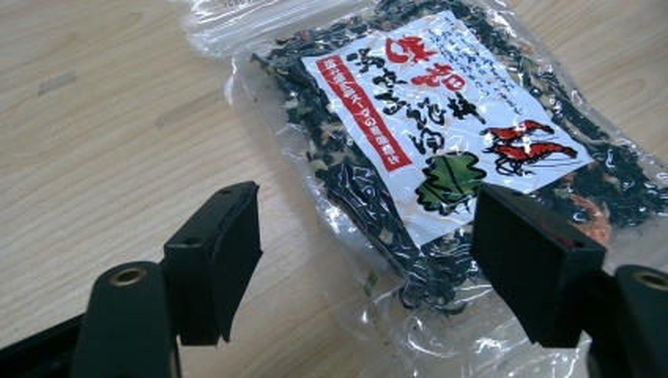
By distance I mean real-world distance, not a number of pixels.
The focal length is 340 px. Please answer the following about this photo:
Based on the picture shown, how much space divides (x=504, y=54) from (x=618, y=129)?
0.232 ft

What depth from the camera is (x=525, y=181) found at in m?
0.151

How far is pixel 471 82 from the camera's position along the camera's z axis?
179 mm

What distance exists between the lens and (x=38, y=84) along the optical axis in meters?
0.198

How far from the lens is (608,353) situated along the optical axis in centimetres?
6.1

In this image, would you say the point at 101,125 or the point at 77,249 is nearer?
the point at 77,249

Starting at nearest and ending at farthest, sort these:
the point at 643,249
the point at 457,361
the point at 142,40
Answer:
1. the point at 457,361
2. the point at 643,249
3. the point at 142,40

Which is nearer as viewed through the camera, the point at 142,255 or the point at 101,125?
the point at 142,255

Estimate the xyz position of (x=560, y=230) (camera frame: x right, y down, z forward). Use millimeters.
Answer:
(49, 9, 73)

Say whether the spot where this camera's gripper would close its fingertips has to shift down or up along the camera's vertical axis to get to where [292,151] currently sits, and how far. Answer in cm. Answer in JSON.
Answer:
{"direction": "up", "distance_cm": 2.7}

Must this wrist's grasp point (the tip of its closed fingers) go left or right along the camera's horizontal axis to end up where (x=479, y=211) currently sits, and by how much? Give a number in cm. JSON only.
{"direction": "right", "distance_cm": 3.2}

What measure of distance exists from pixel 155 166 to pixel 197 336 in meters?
0.127

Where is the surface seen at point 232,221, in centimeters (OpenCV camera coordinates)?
(-2.3, 0.7, 7.8)

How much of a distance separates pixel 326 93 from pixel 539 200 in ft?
0.368

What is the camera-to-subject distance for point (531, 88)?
0.179m

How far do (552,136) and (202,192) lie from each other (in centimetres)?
17.2

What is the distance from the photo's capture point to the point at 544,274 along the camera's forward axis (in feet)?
0.238

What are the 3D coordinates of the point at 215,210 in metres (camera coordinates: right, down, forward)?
(-0.029, 0.005, 0.082)

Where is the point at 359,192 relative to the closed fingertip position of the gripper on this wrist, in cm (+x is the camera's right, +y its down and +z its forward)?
(0.2, -0.6, 3.5)

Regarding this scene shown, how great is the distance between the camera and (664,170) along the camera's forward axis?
6.35 inches

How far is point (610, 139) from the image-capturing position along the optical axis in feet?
0.562

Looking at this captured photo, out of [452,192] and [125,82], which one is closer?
[452,192]

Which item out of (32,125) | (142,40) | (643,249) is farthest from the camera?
(142,40)

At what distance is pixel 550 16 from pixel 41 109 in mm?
326

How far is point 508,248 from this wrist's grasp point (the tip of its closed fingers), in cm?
4.5

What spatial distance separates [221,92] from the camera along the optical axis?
19.8cm

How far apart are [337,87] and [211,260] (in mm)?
134
